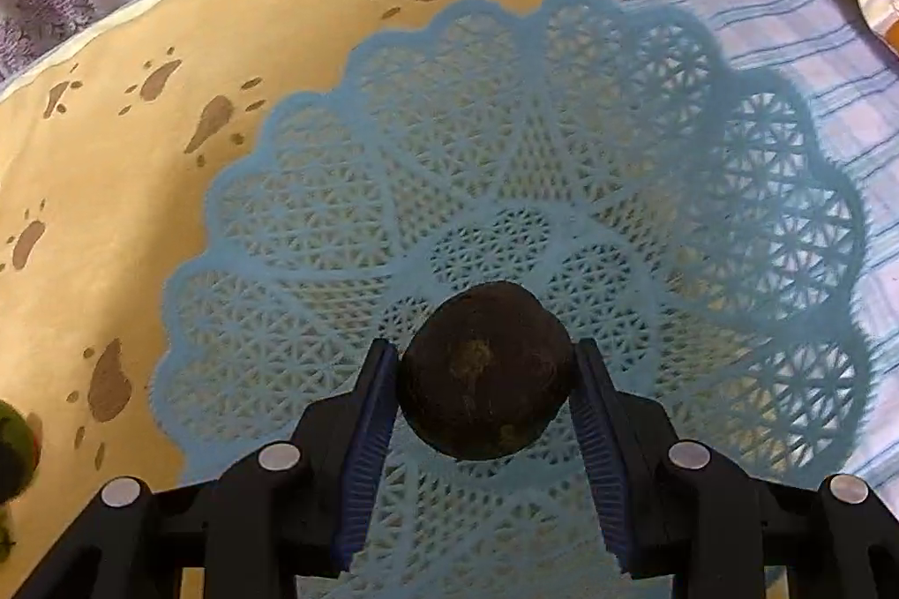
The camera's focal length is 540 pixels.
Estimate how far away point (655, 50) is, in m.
0.16
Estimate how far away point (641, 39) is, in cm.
16.3
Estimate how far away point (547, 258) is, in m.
0.19
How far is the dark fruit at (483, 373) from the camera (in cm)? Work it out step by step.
Physical span ≈ 3.5 cm
Edges: (428, 318), (542, 432)
Span in the image = √((542 - 428)² + (432 - 318)²) = 161 px
Distance from the camera = focal length × physical span / span in the image = 540 × 3.5 / 161 = 11.7 cm
